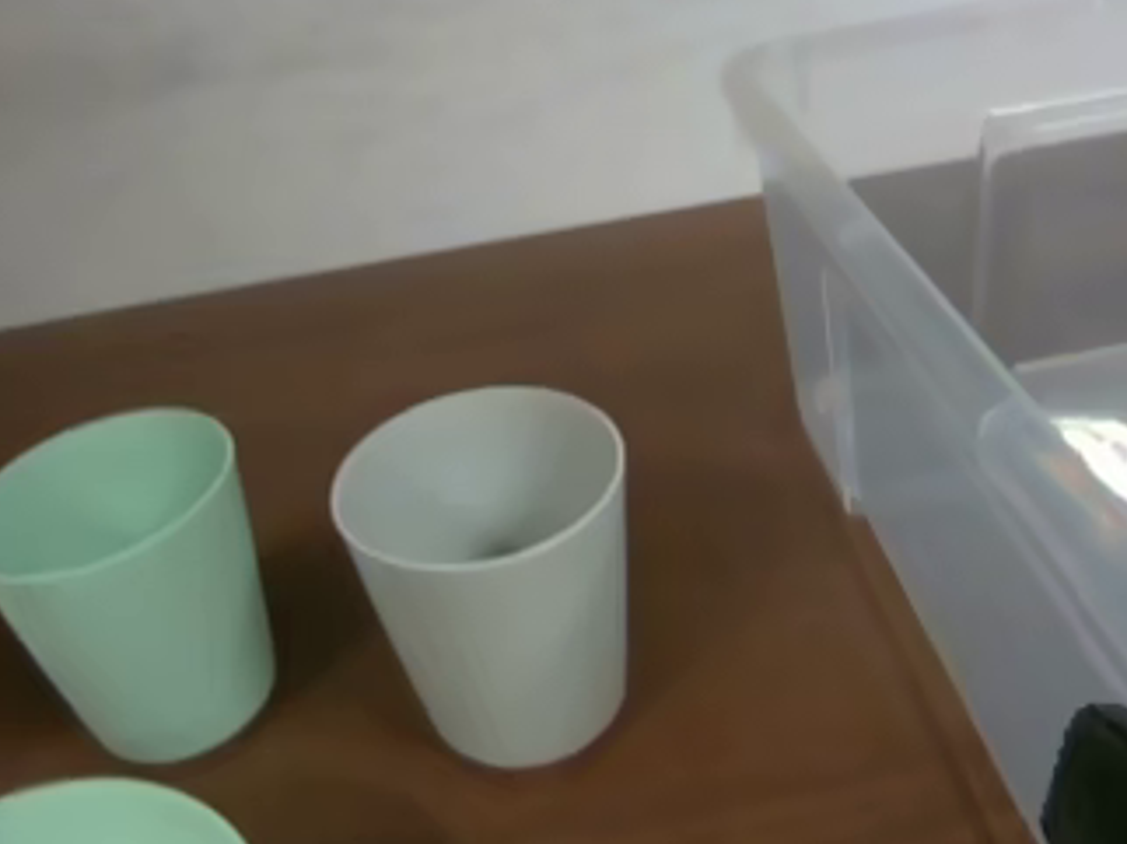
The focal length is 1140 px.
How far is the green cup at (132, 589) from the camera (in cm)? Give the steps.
Actual size ≈ 6.6 cm
Edges: (4, 616), (255, 565)
Size in pixels = √((255 − 4)² + (616 − 565)²) = 256 px
Depth = focal length × actual size ÷ size in pixels = 1140 × 6.6 ÷ 256 = 29.4 cm
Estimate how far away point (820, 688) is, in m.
0.320
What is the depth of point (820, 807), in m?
0.288
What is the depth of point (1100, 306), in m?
0.424
